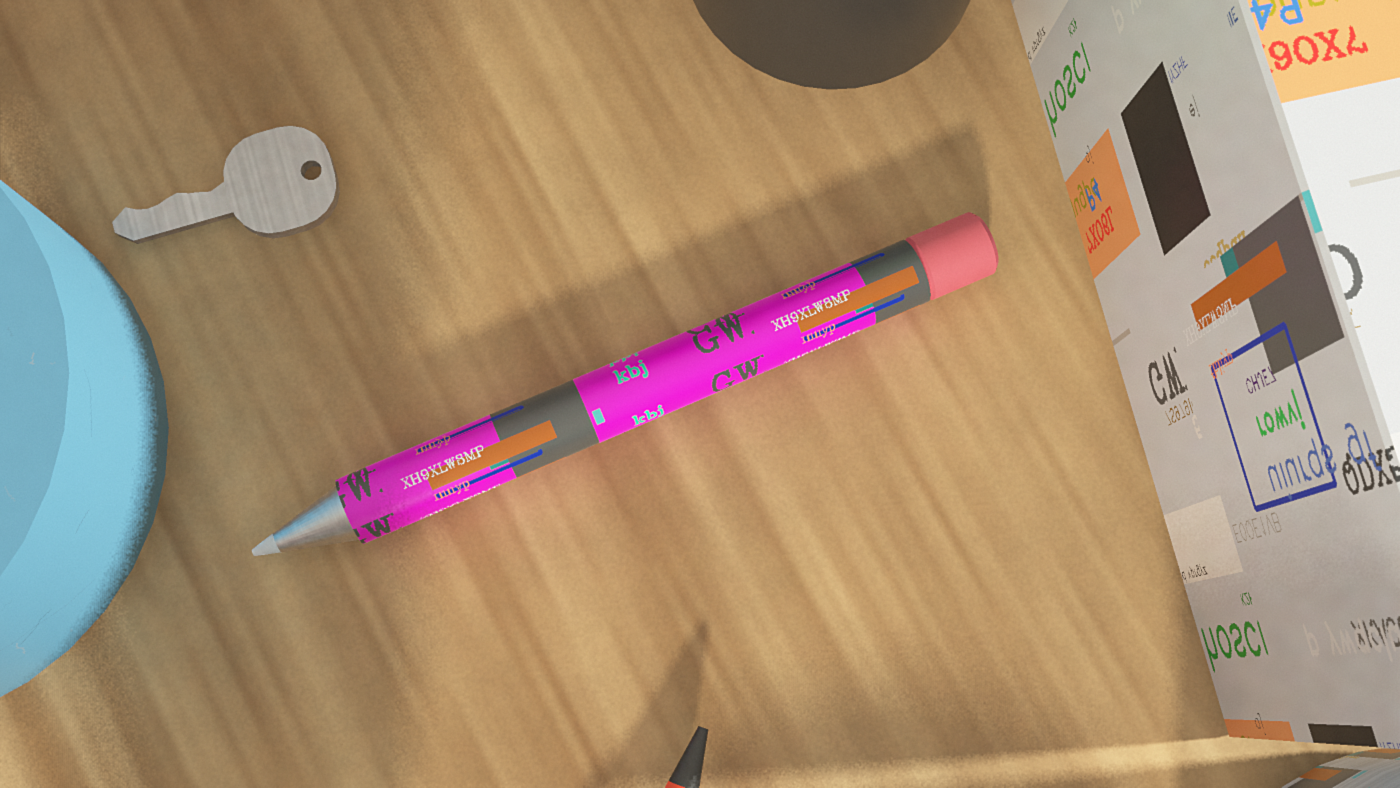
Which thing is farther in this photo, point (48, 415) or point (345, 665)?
point (345, 665)

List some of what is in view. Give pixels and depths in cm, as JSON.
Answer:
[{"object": "key", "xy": [251, 191], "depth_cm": 28.5}]

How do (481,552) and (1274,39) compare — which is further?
(481,552)

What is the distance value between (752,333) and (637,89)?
58mm

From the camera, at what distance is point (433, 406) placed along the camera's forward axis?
281 millimetres

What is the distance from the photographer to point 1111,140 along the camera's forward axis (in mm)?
264

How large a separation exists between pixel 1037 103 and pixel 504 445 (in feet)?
0.41

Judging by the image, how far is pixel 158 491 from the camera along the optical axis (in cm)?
27.5

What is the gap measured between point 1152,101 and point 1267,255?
40mm

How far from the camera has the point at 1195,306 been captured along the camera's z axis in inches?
9.62

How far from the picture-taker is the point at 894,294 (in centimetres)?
27.6

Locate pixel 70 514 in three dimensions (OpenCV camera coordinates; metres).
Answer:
(-0.101, 0.019, 0.239)

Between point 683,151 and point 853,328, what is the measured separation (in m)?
0.05

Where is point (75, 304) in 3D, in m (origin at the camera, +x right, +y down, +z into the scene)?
(-0.101, -0.014, 0.242)

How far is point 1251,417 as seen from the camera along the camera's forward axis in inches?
9.16

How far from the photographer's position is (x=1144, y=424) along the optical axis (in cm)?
27.9

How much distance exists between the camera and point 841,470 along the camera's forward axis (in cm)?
28.1
